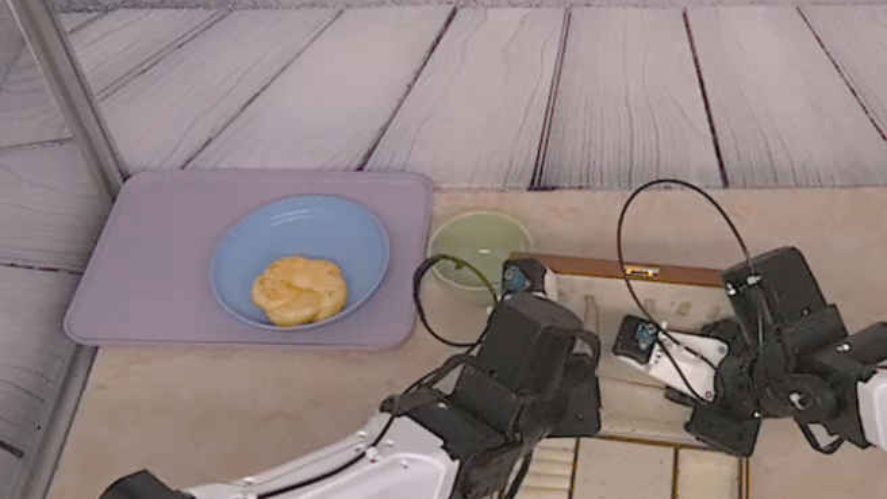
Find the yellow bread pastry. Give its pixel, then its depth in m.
(295, 290), 1.096 m
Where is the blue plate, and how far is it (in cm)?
(291, 223), 119.0 cm
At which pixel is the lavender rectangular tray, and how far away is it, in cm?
(172, 223), 120.5 cm
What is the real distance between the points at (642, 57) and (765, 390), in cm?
48.2
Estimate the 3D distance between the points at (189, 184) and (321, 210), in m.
0.181
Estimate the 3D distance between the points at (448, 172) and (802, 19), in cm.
45.2
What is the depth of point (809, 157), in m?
1.238
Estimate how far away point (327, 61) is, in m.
1.131
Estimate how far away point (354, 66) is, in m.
1.132
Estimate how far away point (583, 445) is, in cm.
94.2
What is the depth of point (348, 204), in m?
1.197
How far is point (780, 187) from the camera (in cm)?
126.1
